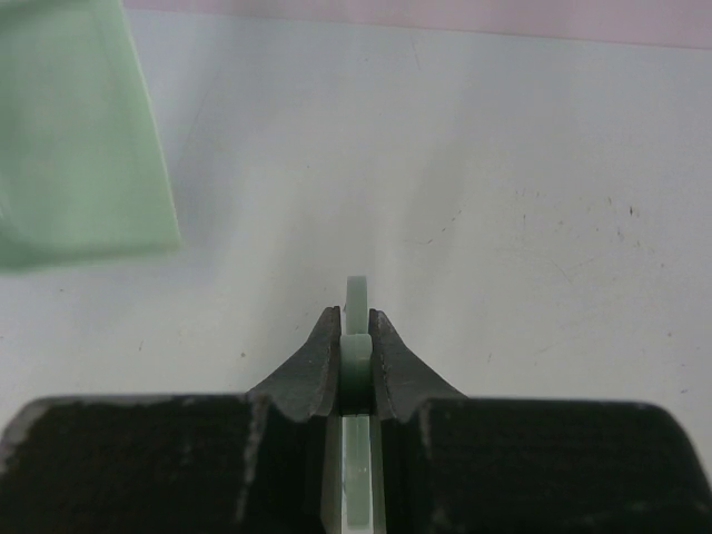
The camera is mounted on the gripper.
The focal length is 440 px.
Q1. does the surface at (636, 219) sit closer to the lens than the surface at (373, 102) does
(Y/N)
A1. Y.

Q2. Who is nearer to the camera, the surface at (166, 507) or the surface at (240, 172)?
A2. The surface at (166, 507).

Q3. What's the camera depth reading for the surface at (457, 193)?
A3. 46 centimetres.

